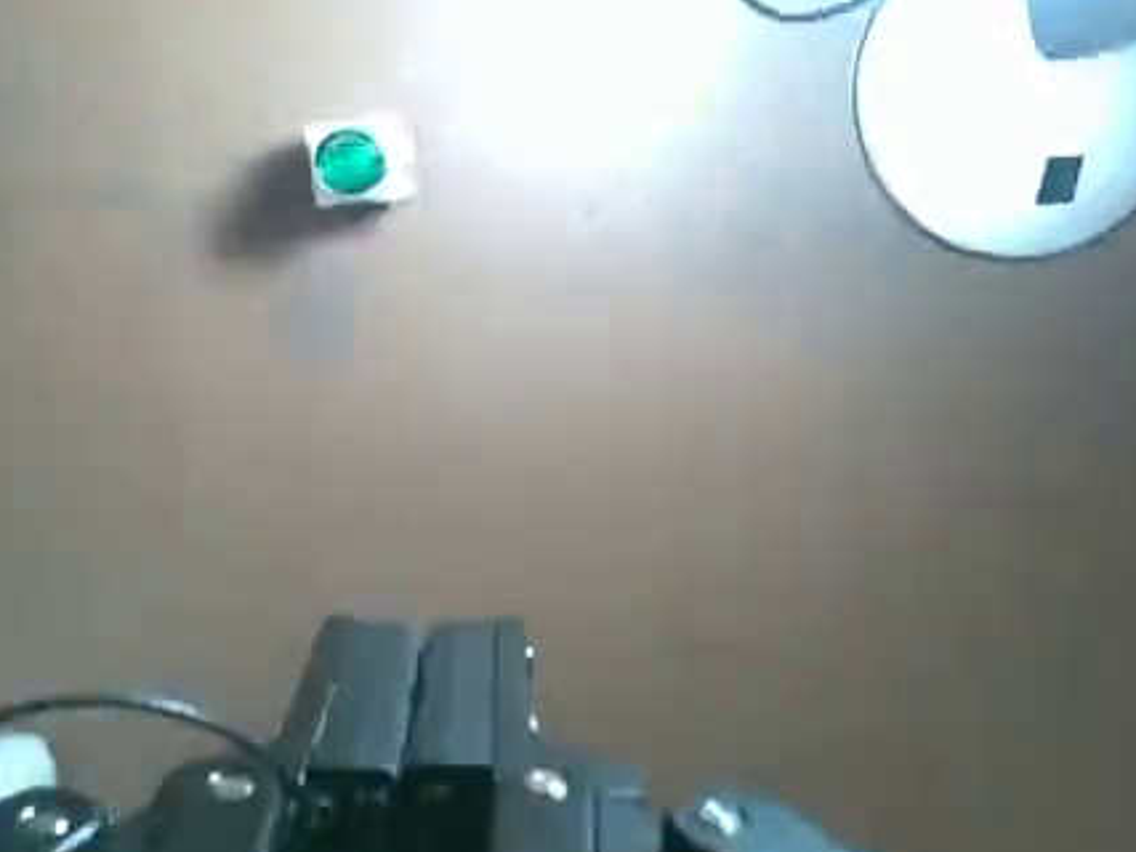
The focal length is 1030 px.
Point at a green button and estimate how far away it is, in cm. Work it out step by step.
Position in the image: (349, 158)
Edges: (326, 139), (373, 186)
Size in the image = sqrt((373 - 326)^2 + (186 - 139)^2) = 66 px
True size: about 2.2 cm
Depth = focal length * true size / size in the image = 1030 * 2.2 / 66 = 34.3 cm
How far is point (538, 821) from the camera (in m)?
0.096
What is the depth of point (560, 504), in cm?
45.2
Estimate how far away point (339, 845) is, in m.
0.110
